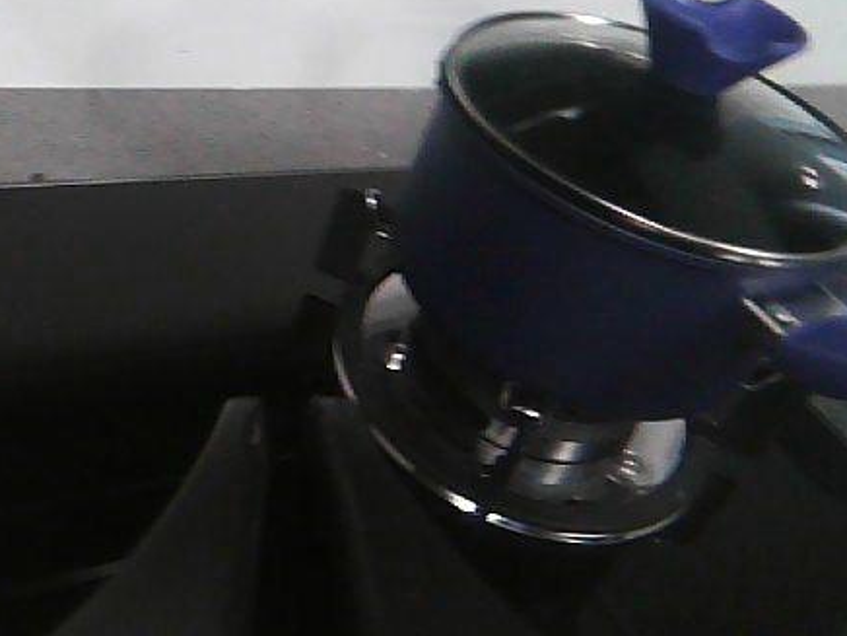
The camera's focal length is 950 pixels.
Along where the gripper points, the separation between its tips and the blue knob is 233mm.
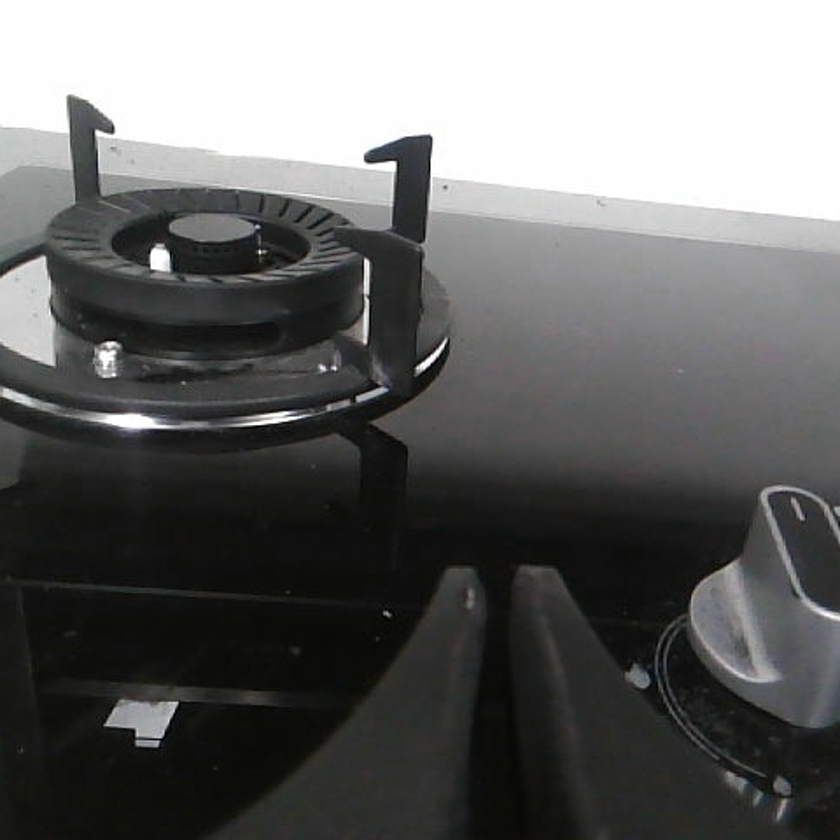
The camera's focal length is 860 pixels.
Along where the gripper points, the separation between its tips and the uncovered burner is 177mm.
